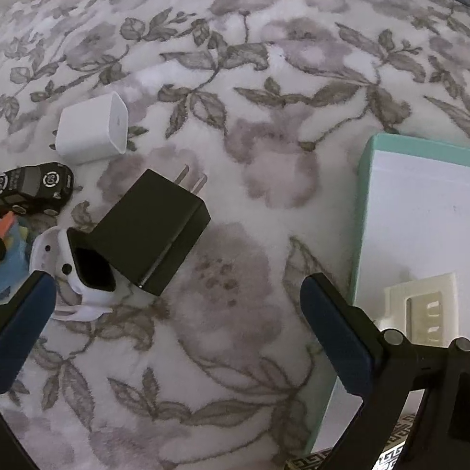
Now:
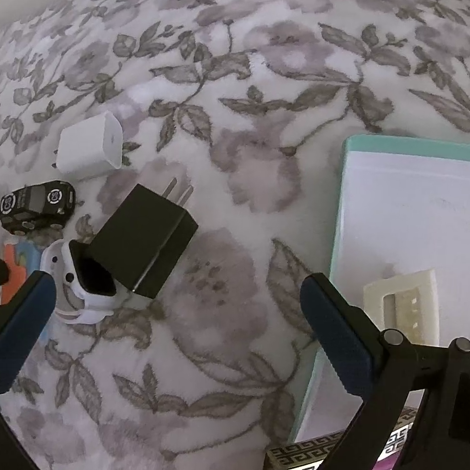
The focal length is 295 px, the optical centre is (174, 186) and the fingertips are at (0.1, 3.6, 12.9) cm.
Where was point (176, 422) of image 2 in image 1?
[177, 431]
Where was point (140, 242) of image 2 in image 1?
[149, 233]
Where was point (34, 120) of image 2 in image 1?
[32, 99]
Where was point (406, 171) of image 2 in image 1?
[424, 175]
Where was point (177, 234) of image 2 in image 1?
[190, 226]
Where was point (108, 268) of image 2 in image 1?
[111, 260]
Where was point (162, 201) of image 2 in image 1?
[176, 189]
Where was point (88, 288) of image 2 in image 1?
[86, 281]
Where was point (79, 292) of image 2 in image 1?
[76, 286]
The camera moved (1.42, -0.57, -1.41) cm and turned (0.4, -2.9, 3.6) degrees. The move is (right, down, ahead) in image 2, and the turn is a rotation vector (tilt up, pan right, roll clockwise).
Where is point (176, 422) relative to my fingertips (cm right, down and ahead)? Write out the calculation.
In image 1: (177, 431)
Lens distortion: too large to triangulate
Depth: about 12.5 cm
Right of the camera: about 0.1 cm
Down from the camera: about 13.1 cm
Offset = (right, down, depth) - fingertips = (0.1, 13.1, 12.5) - (0.1, 3.6, 12.9) = (0.0, 9.5, -0.4) cm
Is that point where the fingertips would close? no
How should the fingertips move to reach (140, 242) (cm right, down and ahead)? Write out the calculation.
In image 1: (149, 233)
Lens distortion: small
Without the rotation = (149, 233) rotated by (-0.4, 2.9, -3.6) degrees = (167, 236)
Shift in x = 167 - 140 = 27 px
Pixels from centre = 167 - 174 = -7 px
Depth = (focal length * move right - pixels from centre * move ahead) / shift = (295 * 1.42 - (-7) * (-1.41)) / 27 = (418.9 - 9.87) / 27 = 409.03 / 27 = 15.1 cm
Right of the camera = (x - centre x) * depth / focal length = (140 - 174) * 15.1 / 295 = -1.7 cm
Down from the camera = (y - centre y) * depth / focal length = (242 - 186) * 15.1 / 295 = 2.9 cm
Offset = (right, down, depth) - fingertips = (-1.7, 2.9, 15.1) - (0.1, 3.6, 12.9) = (-1.8, -0.7, 2.2) cm
Is that point where the fingertips would close? no
